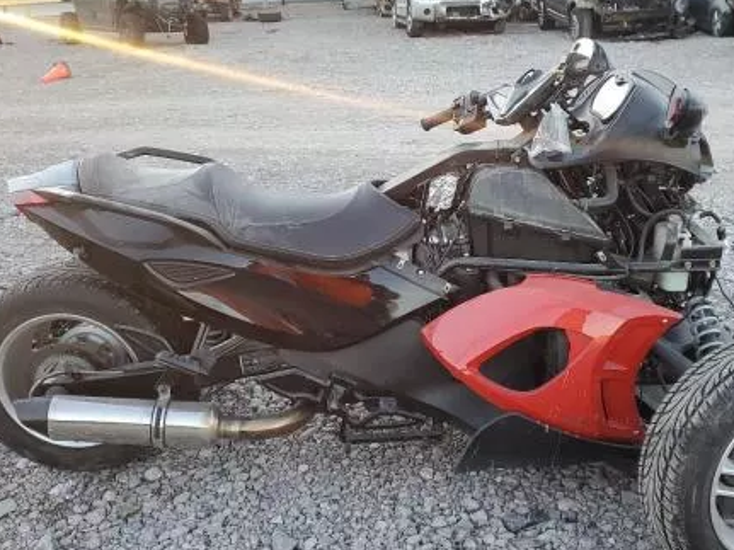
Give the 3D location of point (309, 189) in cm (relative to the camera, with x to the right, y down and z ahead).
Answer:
(-45, -67, 672)

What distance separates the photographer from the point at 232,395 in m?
3.70

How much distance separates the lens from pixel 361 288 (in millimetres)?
2709

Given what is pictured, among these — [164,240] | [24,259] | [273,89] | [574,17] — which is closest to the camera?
[164,240]

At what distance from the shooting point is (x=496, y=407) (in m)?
2.70

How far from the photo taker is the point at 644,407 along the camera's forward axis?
110 inches

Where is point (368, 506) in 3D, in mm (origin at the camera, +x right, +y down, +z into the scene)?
(8, 812, 3006)

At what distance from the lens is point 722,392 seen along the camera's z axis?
2.31 m

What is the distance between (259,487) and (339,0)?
2692 cm

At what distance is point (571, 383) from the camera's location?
2550 mm

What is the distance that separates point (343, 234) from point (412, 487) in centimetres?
101

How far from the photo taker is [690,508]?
233 cm

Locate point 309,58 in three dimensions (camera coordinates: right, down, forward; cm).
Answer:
(-101, -381, 1511)

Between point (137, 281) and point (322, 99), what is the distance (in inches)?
327

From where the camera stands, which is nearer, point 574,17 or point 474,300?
point 474,300

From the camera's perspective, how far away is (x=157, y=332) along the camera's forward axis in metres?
3.07

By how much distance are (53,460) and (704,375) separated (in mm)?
2278

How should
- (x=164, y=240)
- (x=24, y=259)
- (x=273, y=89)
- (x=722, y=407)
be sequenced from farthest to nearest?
(x=273, y=89) > (x=24, y=259) > (x=164, y=240) > (x=722, y=407)

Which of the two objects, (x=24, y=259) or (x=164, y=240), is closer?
(x=164, y=240)

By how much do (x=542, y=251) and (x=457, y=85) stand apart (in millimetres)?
9160

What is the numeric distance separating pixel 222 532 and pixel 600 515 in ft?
4.21

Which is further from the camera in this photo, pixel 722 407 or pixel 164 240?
pixel 164 240

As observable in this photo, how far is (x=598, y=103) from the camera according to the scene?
2663mm
